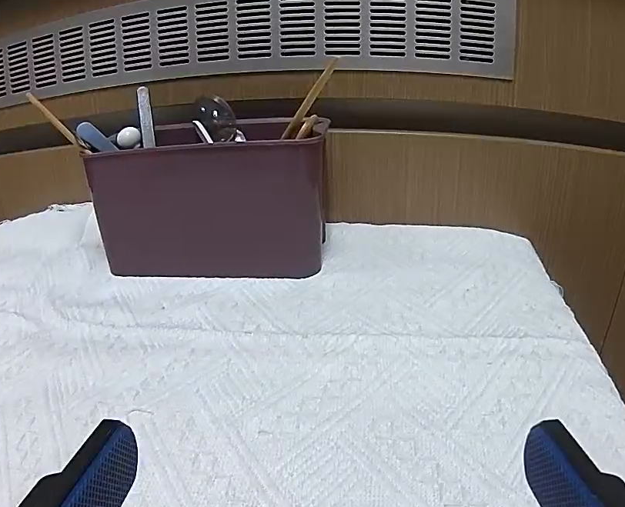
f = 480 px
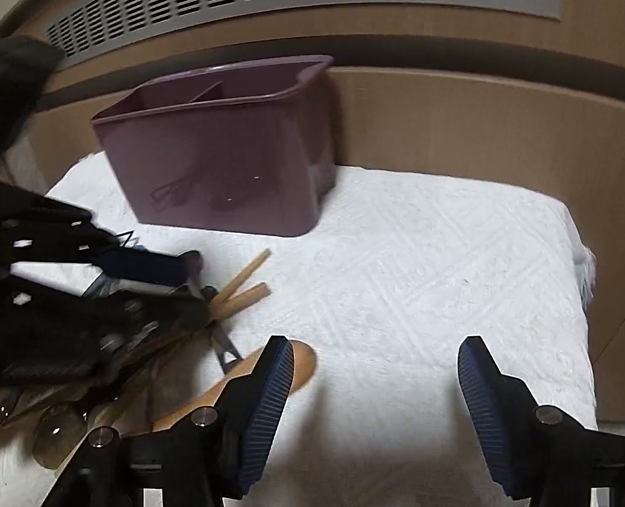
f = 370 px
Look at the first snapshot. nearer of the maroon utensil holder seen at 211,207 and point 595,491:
Point 595,491.
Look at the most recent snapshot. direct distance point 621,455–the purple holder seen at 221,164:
24 cm.
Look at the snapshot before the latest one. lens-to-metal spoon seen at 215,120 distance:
36 cm.
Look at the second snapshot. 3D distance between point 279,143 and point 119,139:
14 cm.
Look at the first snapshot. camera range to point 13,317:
31 cm.
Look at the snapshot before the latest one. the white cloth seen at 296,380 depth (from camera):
25 cm.
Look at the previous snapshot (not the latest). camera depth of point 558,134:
37 cm.
